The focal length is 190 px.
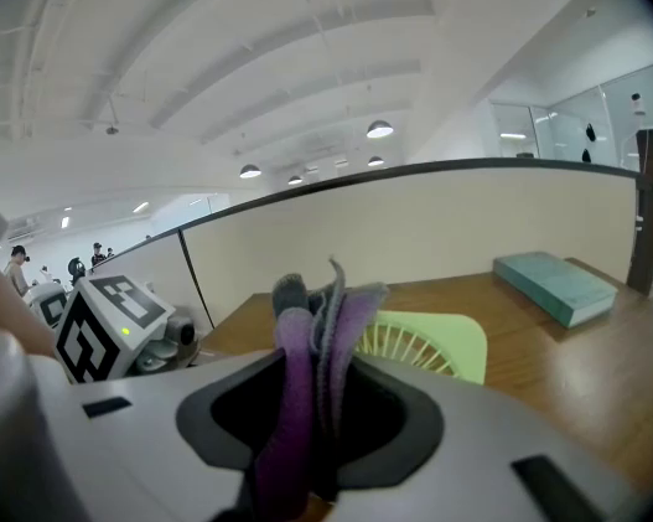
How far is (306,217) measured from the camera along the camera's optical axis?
0.46 meters

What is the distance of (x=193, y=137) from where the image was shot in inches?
123.44

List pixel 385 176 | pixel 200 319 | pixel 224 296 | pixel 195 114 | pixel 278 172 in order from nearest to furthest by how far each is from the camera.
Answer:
pixel 385 176, pixel 224 296, pixel 200 319, pixel 195 114, pixel 278 172

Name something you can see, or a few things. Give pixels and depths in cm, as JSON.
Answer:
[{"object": "cloth", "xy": [310, 349], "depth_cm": 9.3}]

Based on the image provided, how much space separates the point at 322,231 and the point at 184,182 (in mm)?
4785

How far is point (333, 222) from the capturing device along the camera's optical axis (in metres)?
0.45

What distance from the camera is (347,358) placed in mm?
84

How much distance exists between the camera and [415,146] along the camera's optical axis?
13.327 feet

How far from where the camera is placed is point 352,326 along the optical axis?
0.10 metres

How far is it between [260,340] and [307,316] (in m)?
0.28

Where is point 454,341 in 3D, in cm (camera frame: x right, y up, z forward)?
(8.0, -5.0, 10.0)

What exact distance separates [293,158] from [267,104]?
2093 millimetres

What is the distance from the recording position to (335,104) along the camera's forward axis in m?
3.31

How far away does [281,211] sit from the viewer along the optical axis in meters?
0.47

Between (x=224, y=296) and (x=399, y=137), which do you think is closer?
(x=224, y=296)

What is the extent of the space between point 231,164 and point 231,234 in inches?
208.97

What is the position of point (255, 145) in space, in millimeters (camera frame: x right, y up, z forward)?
(-1809, 3007, 4168)

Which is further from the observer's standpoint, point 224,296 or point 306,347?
point 224,296
